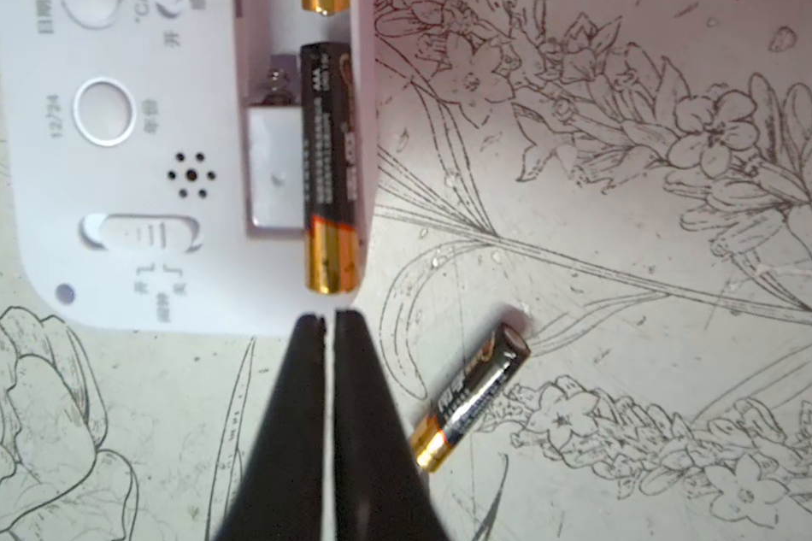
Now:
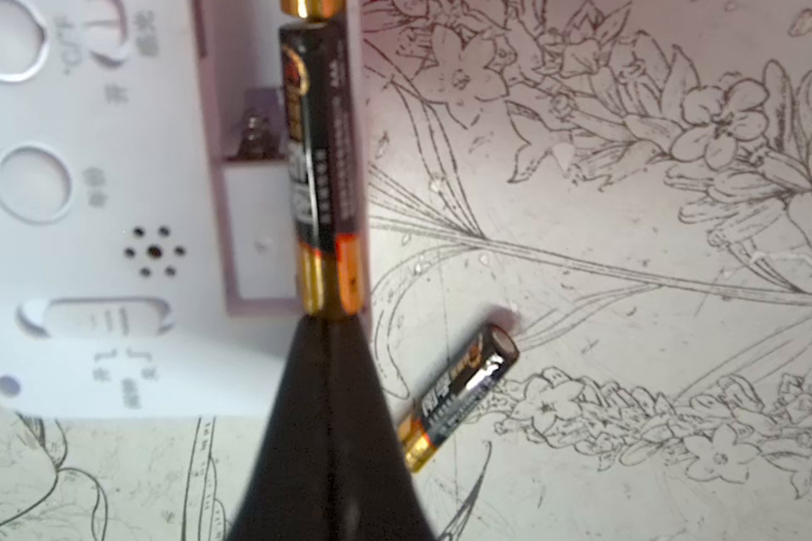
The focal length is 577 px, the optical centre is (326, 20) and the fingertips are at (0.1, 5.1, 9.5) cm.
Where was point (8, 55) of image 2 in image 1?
[95, 6]
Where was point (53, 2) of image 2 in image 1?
out of view
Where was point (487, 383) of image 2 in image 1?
[501, 384]
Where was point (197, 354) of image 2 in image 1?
[219, 274]
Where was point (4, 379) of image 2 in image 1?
[62, 287]
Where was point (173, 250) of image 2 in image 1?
[205, 175]
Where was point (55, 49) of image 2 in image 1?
[130, 2]
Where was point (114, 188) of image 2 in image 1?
[164, 117]
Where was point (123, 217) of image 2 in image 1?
[169, 143]
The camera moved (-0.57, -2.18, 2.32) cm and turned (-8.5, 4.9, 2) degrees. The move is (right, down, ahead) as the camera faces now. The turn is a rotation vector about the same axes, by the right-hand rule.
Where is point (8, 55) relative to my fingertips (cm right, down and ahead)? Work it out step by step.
Same point in image 1: (95, 6)
Lens distortion: small
With the camera's turn undone = (95, 6) rotated by (8.5, -4.9, -2) degrees = (30, -73)
Parallax in y = -73 - 55 = -128 px
Pixels from centre = -73 - 20 = -93 px
Depth = (focal length * move down - pixels from centre * move ahead) / parallax = (577 * (-2.18) - (-93) * 2.32) / (-128) = (-1257.86 - (-215.76)) / (-128) = -1042.1 / (-128) = 8.1 cm
Right of the camera = (x - centre x) * depth / focal length = (8 - 326) * 8.1 / 577 = -4.5 cm
Down from the camera = (y - centre y) * depth / focal length = (55 - 20) * 8.1 / 577 = 0.5 cm
From the fingertips = (right, down, depth) - fingertips = (-4.5, 0.5, 8.1) - (0.1, 5.1, 9.5) = (-4.6, -4.6, -1.4) cm
Between the fingers? no
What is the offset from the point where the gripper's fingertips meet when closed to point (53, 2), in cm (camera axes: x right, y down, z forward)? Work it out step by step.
Same point in image 1: out of view, so can't triangulate
Estimated depth ≈ 8.2 cm
Right of the camera = (x - centre x) * depth / focal length = (53 - 326) * 8.2 / 577 = -3.9 cm
Down from the camera = (y - centre y) * depth / focal length = (2 - 20) * 8.2 / 577 = -0.3 cm
From the fingertips = (right, down, depth) - fingertips = (-3.9, -0.3, 8.2) - (0.1, 5.1, 9.5) = (-4.0, -5.4, -1.3) cm
Between the fingers? no
